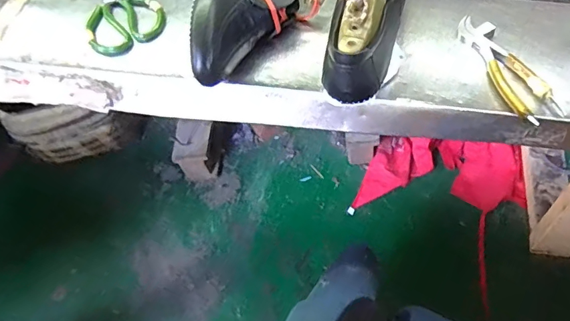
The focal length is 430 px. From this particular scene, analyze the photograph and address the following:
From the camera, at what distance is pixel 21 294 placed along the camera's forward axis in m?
1.229

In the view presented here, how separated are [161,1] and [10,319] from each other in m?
0.940

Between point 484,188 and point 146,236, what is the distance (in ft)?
2.924

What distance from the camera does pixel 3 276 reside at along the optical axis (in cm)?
127.2

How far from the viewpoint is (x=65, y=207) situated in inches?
51.80

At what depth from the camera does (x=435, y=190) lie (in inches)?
43.61

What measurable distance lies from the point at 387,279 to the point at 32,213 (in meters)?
0.956

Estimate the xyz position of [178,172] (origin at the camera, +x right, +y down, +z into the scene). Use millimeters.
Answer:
(-278, 31, 1272)

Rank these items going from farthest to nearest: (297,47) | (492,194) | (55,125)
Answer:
(55,125) > (492,194) > (297,47)

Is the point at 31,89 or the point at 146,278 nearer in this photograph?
the point at 31,89

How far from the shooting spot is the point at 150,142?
132.0cm

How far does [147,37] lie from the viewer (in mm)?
627

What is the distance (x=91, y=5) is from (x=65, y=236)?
2.597ft

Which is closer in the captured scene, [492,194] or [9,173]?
[492,194]

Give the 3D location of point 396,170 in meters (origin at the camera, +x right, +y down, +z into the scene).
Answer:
(0.307, 0.027, 1.157)

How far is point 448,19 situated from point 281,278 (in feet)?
2.466

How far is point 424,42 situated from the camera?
0.547 m

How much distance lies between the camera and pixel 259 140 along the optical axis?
130.0cm

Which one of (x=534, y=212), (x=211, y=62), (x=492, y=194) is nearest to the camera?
(x=211, y=62)

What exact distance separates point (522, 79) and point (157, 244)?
3.218 feet

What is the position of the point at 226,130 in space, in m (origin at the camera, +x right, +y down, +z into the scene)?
(-0.162, -0.090, 1.331)

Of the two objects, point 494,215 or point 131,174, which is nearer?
point 494,215

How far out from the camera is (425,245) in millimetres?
1060
